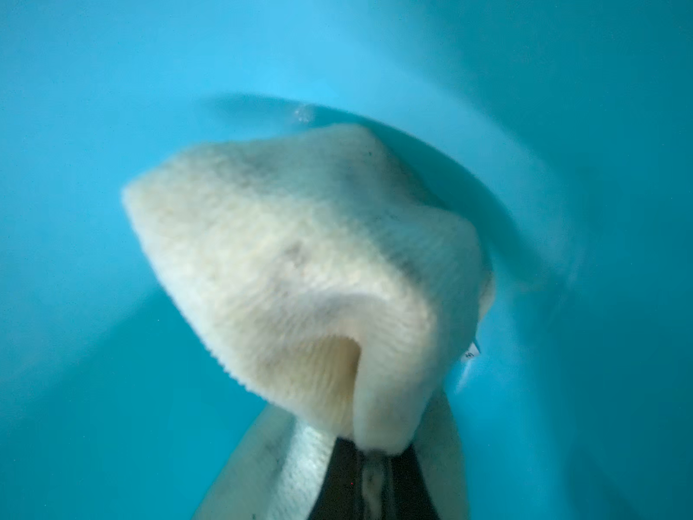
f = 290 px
Query: the spot at pixel (379, 494) vs the spot at pixel (315, 486), which is further away
Result: spot at pixel (315, 486)
Query: Depth-wise, which is further back, the spot at pixel (186, 204) or the spot at pixel (301, 496)?
Result: spot at pixel (301, 496)
Query: Compute the depth of the spot at pixel (180, 226) in camera coordinates. [m] Number only.
Result: 0.069
Query: Is the gap between the camera and the spot at pixel (332, 458) smaller than 0.04m? (yes/no)
Result: No.
Query: is the spot at pixel (233, 368) further away than 0.11m from cam
(yes/no)
Result: No.
Query: Determine the distance from the spot at pixel (332, 458) to the spot at pixel (301, 496). [m] Number only.
Result: 0.029
